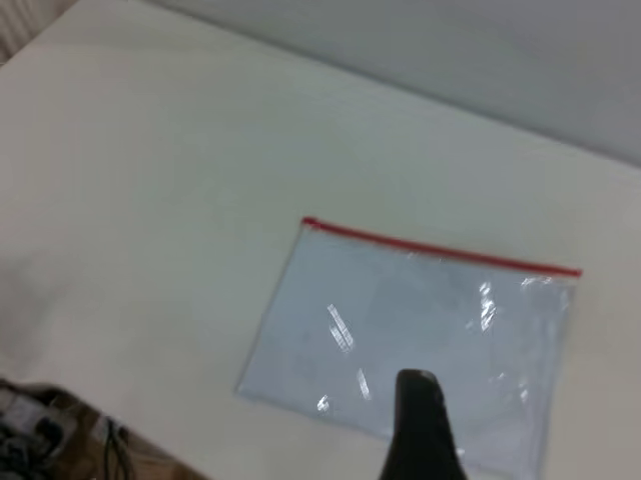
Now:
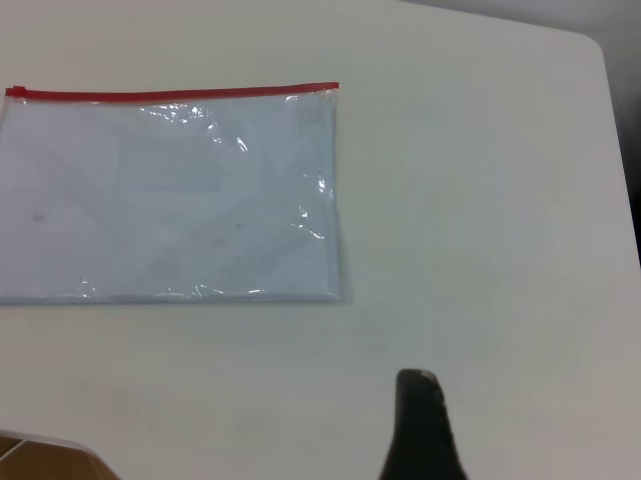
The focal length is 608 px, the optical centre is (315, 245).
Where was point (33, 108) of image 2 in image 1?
[321, 238]
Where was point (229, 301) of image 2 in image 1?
hidden
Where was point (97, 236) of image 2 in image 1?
[343, 366]
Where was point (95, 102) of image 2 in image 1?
[369, 242]
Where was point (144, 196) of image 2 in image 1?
[386, 340]
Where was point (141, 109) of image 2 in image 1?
[403, 256]
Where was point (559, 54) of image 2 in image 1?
out of view
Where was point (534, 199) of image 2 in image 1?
out of view
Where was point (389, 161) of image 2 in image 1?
[618, 366]
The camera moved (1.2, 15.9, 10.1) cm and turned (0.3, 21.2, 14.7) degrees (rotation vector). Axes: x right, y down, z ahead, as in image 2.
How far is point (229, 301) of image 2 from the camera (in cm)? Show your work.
Same point in image 1: hidden, so can't triangulate
Estimated depth ≈ 50.7 cm
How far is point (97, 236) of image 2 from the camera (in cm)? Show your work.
Same point in image 1: (343, 366)
Lens distortion: small
With the camera's turn undone = (343, 366) rotated by (-0.3, -21.2, -14.7) degrees = (146, 393)
Parallax in y = 393 - 236 = 157 px
Pixels from centre = 393 - 245 = 148 px
Depth = (focal length × move down - pixels from centre × move ahead) / parallax = (608 × 15.9 - 148 × 10.1) / 157 = (9667.2 - 1494.8) / 157 = 8172.4 / 157 = 52.1 cm
